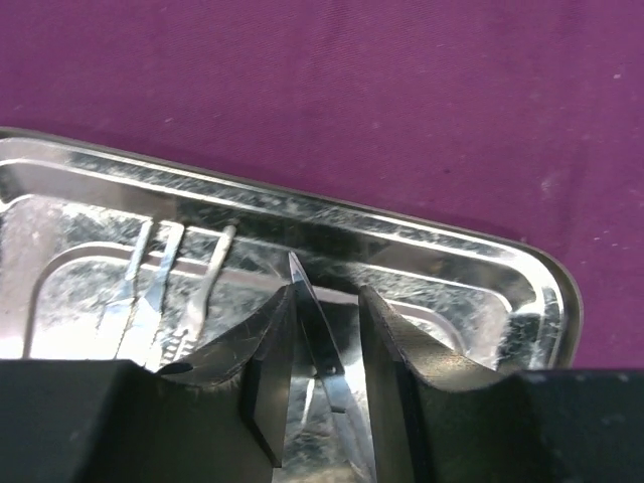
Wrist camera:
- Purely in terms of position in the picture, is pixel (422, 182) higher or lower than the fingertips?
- Higher
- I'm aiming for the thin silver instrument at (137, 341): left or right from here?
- Left
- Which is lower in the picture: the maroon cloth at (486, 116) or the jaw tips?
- The jaw tips
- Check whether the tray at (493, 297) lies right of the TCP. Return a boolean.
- True
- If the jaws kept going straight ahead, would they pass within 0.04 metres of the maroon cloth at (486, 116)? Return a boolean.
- False
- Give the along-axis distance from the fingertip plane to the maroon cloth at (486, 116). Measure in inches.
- Around 2.1 inches
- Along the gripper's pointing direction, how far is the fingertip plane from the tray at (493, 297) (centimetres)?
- Around 0.6 centimetres
